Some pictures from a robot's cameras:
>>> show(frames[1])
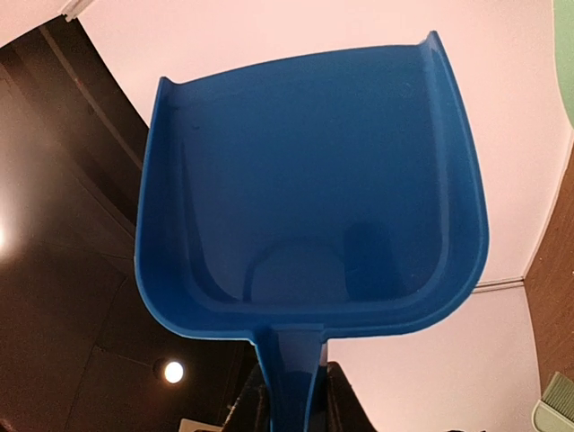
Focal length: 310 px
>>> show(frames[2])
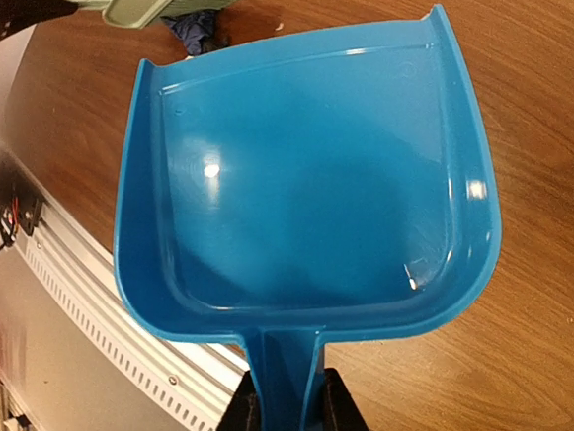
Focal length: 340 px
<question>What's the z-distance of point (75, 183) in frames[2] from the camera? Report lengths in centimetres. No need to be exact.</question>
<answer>36</answer>
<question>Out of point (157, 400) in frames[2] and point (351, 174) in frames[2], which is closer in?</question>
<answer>point (351, 174) in frames[2]</answer>
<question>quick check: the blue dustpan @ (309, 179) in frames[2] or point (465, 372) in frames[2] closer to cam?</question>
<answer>blue dustpan @ (309, 179) in frames[2]</answer>
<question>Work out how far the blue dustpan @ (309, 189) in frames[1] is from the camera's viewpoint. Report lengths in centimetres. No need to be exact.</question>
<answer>11</answer>
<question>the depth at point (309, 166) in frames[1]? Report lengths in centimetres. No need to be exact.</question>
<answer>11</answer>
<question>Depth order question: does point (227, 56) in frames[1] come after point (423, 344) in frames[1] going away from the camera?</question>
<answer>No.</answer>
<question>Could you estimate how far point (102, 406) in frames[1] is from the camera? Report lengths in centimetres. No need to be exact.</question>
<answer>181</answer>
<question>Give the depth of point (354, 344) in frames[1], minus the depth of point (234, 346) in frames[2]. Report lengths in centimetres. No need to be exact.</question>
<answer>72</answer>
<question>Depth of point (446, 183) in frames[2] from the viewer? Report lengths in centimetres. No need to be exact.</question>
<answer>10</answer>
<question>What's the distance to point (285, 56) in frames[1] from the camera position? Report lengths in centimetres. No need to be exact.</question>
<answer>50</answer>
